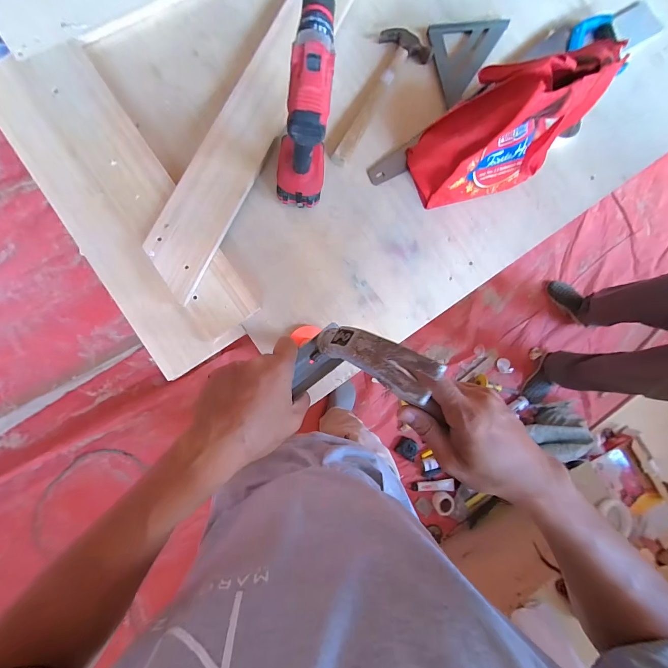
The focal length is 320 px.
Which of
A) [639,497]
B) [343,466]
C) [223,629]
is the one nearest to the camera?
[223,629]

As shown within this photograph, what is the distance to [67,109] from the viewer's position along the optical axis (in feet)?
1.73

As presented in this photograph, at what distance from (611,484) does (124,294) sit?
1936 mm

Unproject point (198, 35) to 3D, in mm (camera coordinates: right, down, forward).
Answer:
(-247, -542, 585)

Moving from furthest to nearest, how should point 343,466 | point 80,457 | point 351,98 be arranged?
point 80,457 > point 351,98 > point 343,466

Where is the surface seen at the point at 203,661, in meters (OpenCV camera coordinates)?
(-0.073, 0.182, 0.179)

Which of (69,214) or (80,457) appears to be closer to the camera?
(69,214)

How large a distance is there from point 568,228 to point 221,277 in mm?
1701

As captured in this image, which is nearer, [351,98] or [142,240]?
[142,240]

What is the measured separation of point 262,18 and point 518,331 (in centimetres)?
146.0

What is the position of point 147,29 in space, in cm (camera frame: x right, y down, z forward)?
(-33.2, -54.1, 57.1)

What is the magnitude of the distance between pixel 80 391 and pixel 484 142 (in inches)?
57.43

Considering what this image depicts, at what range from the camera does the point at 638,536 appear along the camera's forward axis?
4.694ft

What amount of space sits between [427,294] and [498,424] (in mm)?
374

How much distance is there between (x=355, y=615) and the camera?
213 millimetres

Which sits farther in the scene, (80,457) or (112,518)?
(80,457)

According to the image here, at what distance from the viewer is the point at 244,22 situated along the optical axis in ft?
1.97

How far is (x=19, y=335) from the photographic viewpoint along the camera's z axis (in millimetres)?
1202

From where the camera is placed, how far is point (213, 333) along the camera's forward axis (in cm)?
53.9

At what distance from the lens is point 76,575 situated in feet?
0.79

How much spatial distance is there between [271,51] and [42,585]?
77.0cm

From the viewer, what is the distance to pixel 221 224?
0.54 m

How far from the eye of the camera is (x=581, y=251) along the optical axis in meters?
1.56
